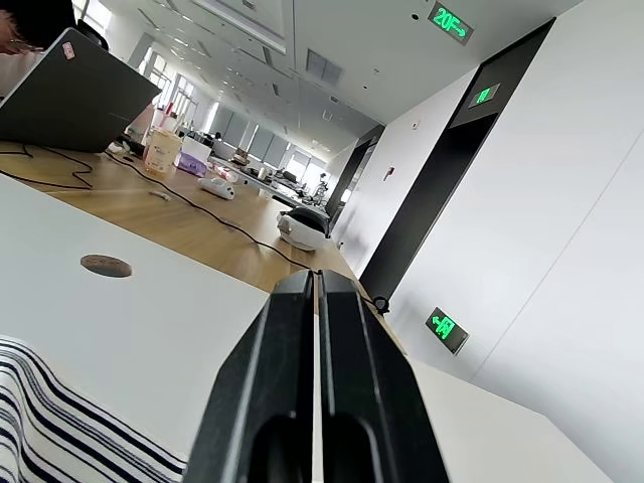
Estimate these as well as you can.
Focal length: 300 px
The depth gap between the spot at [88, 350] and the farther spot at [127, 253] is 15.6 cm.
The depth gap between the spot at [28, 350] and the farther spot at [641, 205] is 77.5 cm.
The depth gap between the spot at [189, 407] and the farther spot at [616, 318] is 70.0 cm.
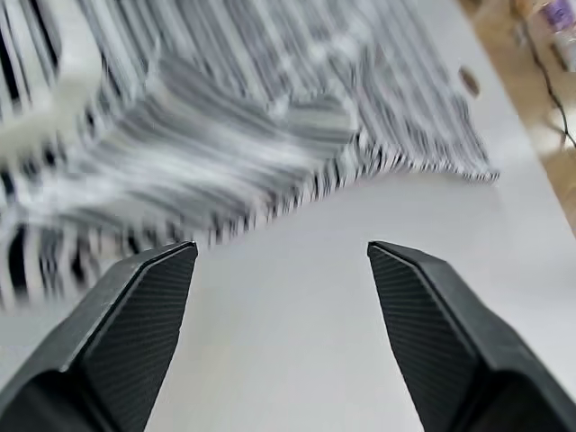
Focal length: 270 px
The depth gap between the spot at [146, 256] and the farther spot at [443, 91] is 23.4 cm.
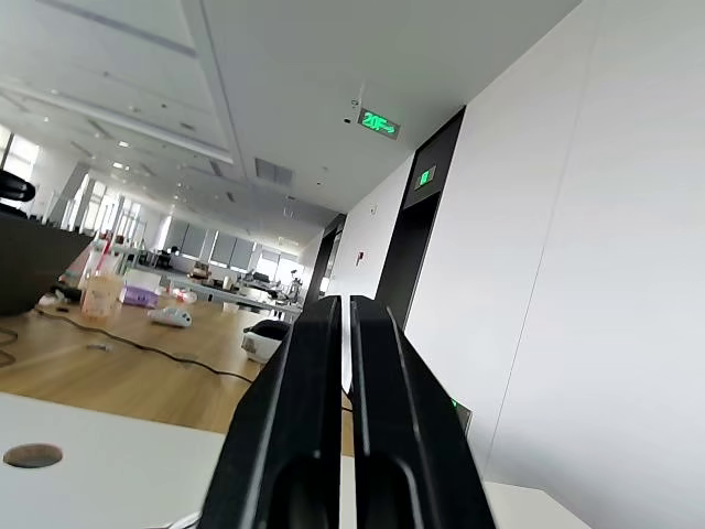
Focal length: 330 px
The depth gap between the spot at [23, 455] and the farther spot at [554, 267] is 93.4 cm.
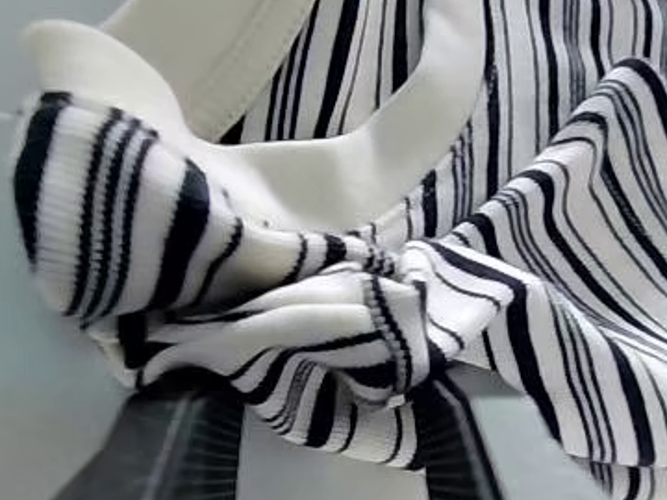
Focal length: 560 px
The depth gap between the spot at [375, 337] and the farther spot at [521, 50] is 6.9 cm.
